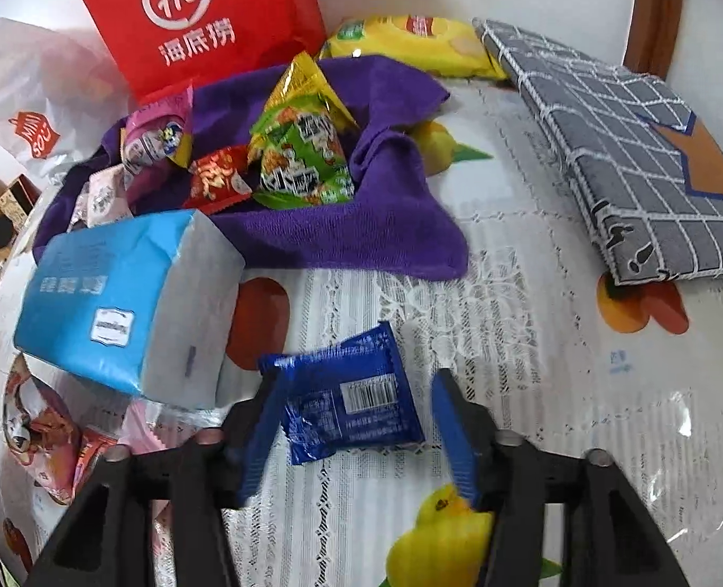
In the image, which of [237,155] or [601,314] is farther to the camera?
[237,155]

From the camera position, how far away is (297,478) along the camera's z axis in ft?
0.414

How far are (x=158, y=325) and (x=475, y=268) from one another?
0.151 metres

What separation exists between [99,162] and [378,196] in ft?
1.107

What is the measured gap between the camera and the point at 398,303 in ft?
0.525

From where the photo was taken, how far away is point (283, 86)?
0.185 m

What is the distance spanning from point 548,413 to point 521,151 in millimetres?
181

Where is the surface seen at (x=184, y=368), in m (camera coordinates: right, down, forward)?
(-0.076, 0.033, 0.123)

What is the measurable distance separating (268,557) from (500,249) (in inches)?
7.67

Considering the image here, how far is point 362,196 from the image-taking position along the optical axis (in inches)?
5.85

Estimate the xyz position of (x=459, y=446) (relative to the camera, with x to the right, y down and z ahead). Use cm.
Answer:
(2.6, 4.1, 7.7)

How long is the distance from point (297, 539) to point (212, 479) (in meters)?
0.082

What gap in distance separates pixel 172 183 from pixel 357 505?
27.0 cm

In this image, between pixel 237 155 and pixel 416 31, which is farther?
pixel 416 31

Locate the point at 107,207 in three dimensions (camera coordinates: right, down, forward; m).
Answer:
(-0.212, -0.071, 0.203)

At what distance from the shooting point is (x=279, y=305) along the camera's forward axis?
0.553ft

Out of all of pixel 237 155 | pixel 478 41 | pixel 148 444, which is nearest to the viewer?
pixel 148 444

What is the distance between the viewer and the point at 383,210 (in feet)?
0.478

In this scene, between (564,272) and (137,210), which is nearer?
(564,272)

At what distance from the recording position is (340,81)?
253mm

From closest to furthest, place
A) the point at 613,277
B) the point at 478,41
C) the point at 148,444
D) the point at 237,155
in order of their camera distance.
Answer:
1. the point at 148,444
2. the point at 613,277
3. the point at 237,155
4. the point at 478,41

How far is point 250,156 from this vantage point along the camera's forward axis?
209 millimetres

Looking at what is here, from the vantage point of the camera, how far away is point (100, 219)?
204 mm
